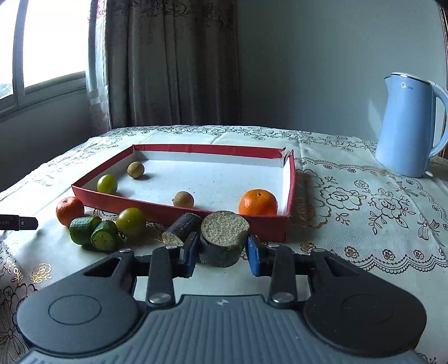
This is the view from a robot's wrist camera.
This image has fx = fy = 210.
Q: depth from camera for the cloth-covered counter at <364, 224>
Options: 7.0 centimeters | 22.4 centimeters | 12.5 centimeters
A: 22.4 centimeters
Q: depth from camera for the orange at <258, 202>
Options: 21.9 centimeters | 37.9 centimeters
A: 21.9 centimeters
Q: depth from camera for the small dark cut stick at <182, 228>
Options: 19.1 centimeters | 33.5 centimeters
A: 19.1 centimeters
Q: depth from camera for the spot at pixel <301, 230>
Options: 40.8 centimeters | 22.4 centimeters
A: 22.4 centimeters
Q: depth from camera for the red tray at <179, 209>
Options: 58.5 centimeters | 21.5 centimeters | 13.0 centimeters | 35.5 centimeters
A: 21.5 centimeters
